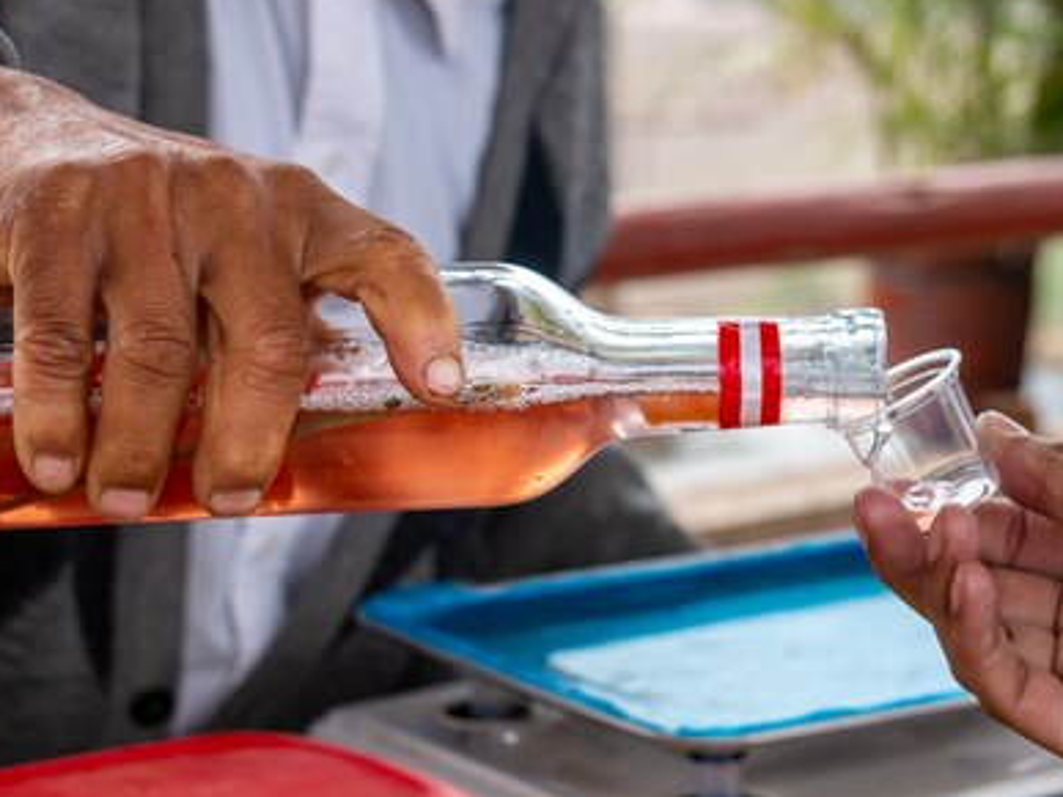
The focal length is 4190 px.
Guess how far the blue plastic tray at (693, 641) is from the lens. 1493 mm
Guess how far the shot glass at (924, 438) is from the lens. 1254 mm
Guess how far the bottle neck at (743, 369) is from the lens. 1181 mm
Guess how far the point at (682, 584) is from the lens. 1556 mm
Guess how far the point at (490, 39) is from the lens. 1683 mm
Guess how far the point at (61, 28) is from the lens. 1500 mm
